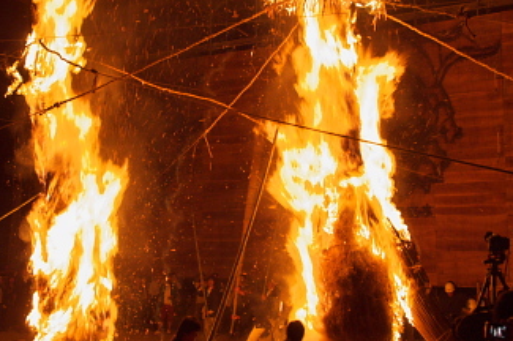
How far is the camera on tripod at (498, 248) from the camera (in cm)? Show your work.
Endpoints: (498, 234), (498, 264)
Real size ≈ 25.0 cm
Apparent size = 264 − 234 = 30 px
Focal length ≈ 850 px
Distance from the camera = focal length × real size ÷ apparent size = 850 × 25.0 ÷ 30 = 708.3 cm
